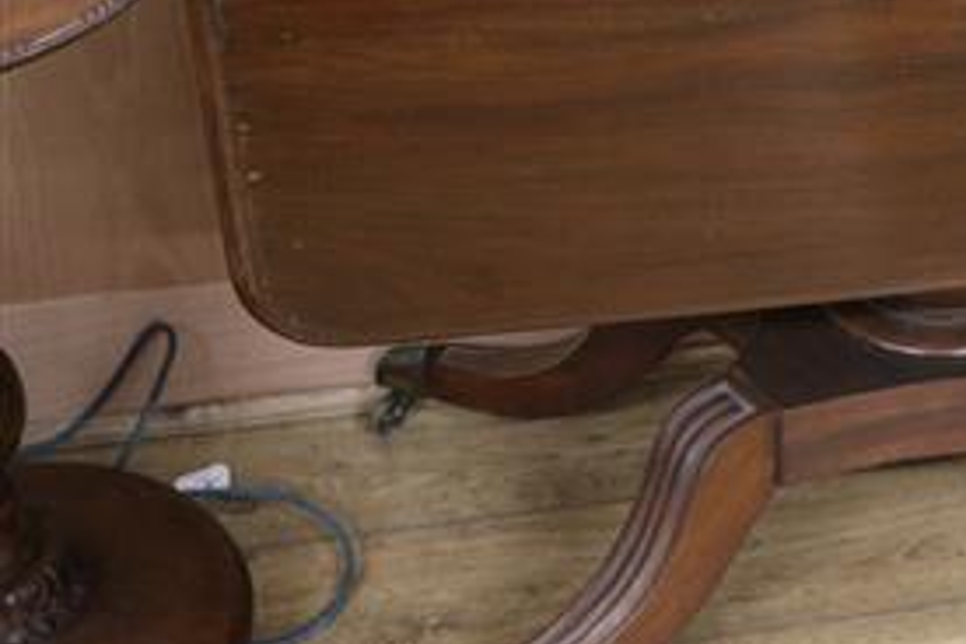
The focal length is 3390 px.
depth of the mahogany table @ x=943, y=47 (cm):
218.8
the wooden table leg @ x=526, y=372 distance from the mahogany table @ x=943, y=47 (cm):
71.6
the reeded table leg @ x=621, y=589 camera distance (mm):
2458
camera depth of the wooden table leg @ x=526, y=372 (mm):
2768
